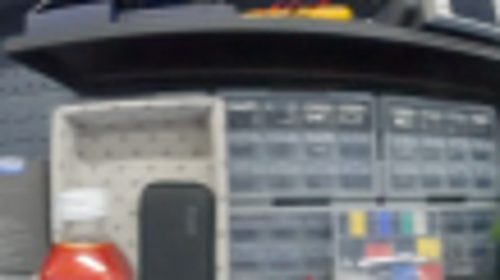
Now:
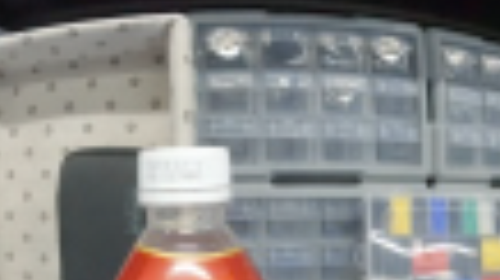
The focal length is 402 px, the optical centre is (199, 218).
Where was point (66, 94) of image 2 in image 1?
[134, 143]
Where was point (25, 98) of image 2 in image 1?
[102, 145]
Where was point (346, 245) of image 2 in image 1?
[322, 245]
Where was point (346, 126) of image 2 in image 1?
[321, 165]
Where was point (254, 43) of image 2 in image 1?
[260, 110]
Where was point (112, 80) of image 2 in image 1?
[166, 136]
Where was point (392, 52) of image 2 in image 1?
[353, 114]
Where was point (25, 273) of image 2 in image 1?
hidden
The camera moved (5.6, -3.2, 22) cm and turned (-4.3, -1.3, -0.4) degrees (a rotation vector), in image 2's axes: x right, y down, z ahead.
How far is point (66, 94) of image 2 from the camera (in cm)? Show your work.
Match in image 1: (134, 143)
Lens distortion: too large to triangulate
Depth ≈ 41.2 cm
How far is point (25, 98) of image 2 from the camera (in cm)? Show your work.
Match in image 1: (102, 145)
Lens distortion: too large to triangulate
Depth ≈ 41.7 cm
